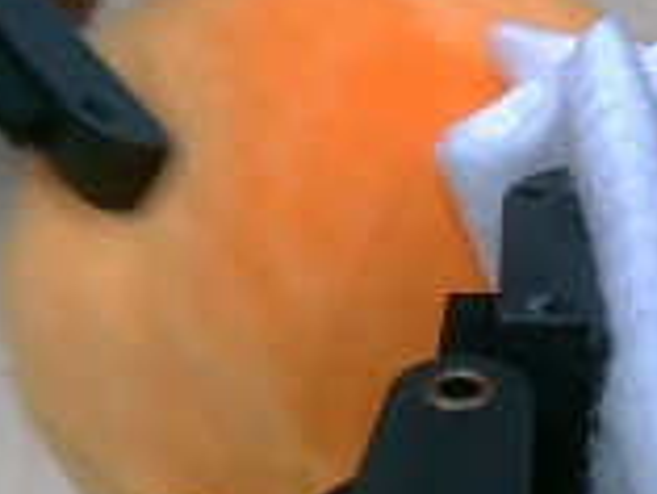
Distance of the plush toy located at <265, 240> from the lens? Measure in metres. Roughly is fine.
0.12 metres
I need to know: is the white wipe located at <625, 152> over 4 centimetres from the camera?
Yes
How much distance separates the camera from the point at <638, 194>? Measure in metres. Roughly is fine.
0.09 metres
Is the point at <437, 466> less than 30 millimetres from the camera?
No
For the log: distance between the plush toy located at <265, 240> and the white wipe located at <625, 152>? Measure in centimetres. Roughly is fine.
5 centimetres
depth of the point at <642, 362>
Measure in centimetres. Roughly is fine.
8 centimetres
